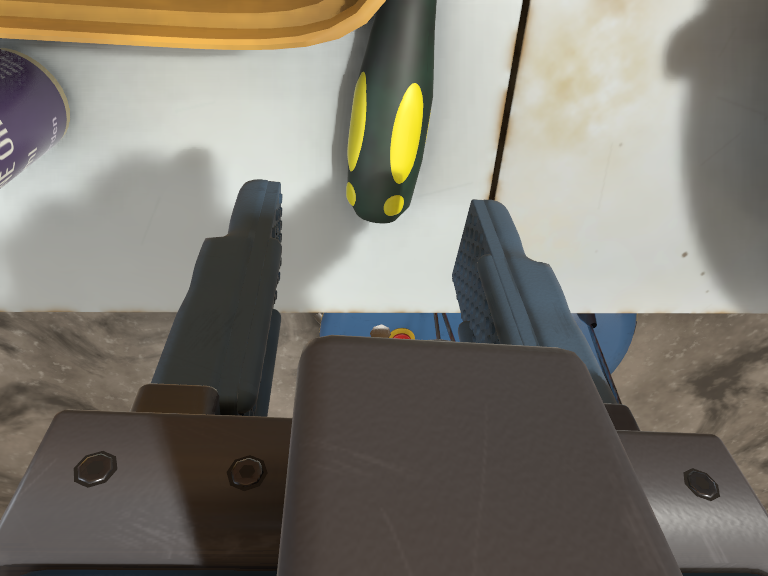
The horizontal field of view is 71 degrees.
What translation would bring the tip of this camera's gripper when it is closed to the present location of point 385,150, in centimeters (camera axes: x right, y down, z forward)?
(0.4, -3.5, 4.5)

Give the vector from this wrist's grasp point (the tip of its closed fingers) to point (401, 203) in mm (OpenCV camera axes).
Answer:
(10, -18, 60)

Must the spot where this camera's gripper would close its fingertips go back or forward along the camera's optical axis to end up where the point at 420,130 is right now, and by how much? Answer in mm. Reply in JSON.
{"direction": "forward", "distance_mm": 45}

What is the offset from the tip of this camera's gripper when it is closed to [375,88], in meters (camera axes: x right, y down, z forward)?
(0.000, -0.055, 0.036)

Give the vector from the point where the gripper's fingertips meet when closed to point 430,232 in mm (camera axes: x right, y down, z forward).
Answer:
(25, -10, 99)

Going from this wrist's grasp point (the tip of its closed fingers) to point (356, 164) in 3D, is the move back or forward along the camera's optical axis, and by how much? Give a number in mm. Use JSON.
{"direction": "forward", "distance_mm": 53}

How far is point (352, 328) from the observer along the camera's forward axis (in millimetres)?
911

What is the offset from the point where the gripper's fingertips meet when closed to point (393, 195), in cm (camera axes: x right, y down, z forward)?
(0.7, -2.0, 5.6)

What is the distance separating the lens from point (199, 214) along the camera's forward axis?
244 millimetres

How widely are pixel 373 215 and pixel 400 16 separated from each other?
74 millimetres

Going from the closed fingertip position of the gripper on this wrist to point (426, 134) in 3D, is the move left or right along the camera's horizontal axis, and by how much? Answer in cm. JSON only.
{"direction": "right", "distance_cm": 2.0}

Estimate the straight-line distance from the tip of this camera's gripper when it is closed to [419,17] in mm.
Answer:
81

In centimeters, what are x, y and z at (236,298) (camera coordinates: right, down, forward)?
(-2.9, 0.2, 10.5)

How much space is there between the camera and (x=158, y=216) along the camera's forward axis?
0.243m

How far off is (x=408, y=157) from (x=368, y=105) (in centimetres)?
2.4

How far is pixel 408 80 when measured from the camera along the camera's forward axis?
19.1 cm

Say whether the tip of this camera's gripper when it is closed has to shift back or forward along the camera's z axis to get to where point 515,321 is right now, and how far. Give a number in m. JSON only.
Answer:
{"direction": "back", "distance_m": 0.045}

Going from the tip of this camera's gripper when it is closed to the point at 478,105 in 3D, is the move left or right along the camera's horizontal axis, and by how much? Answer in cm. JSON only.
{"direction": "right", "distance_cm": 4.3}

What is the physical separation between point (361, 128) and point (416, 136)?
0.021 m

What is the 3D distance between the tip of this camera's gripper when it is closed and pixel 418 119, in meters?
0.064
